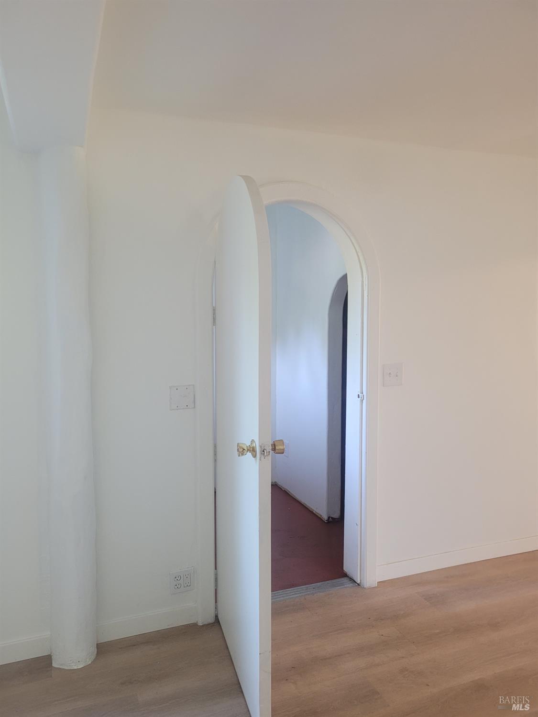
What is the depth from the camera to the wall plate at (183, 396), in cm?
250.2
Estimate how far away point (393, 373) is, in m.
2.930
